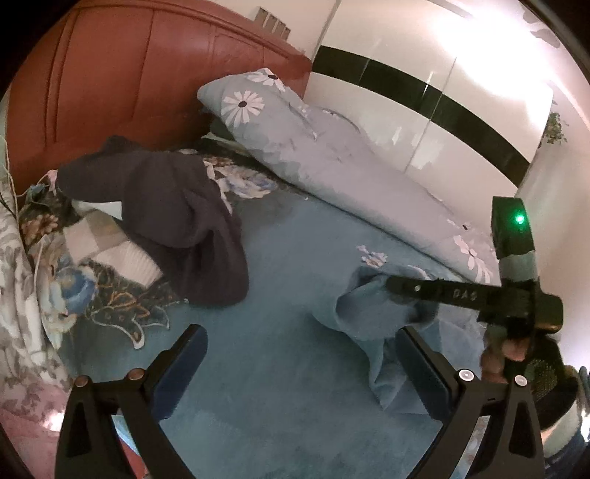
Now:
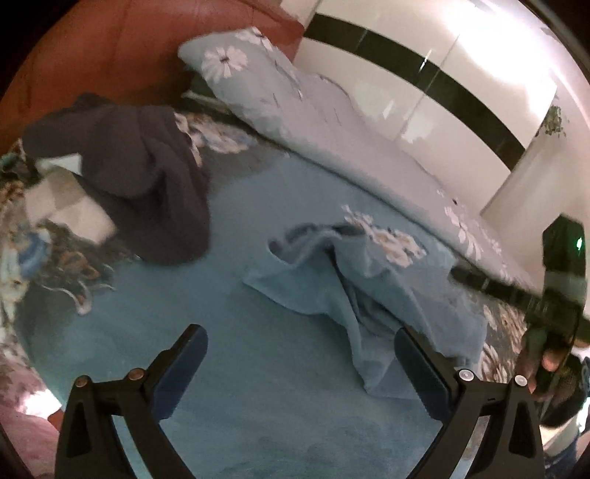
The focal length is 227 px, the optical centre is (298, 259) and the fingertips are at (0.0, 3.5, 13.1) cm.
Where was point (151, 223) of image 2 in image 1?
[194, 269]
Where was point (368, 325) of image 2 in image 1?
[386, 353]
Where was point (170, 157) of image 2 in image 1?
[210, 212]
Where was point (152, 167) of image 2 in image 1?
[194, 221]
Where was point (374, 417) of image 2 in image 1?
[387, 430]
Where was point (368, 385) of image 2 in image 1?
[382, 403]
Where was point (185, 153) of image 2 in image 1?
[219, 204]
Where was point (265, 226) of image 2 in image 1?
[293, 270]
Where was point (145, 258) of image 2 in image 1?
[192, 301]
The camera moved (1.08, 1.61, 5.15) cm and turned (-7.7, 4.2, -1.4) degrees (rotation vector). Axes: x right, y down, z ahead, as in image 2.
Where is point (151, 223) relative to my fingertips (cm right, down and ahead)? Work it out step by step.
Same point in image 1: (194, 269)
Lens distortion: too large to triangulate
Depth ≈ 20.4 cm
Right of the camera ≈ -15.7 cm
Down from the camera ≈ -3.9 cm
From the fingertips = (right, down, depth) - fingertips = (-15.7, -3.9, 20.4) - (0.0, 3.5, 13.1) = (-15.7, -7.4, 7.3) cm
Would the fingertips close on that exact spot? no
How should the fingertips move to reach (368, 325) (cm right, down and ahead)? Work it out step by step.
Same point in image 1: (386, 353)
Lens distortion: too large to triangulate
Depth ≈ 23.9 cm
Right of the camera ≈ 7.9 cm
Down from the camera ≈ 7.5 cm
From the fingertips = (right, down, depth) - fingertips = (7.9, 7.5, 23.9) - (0.0, 3.5, 13.1) = (7.9, 4.0, 10.8) cm
Would the fingertips close on that exact spot? no
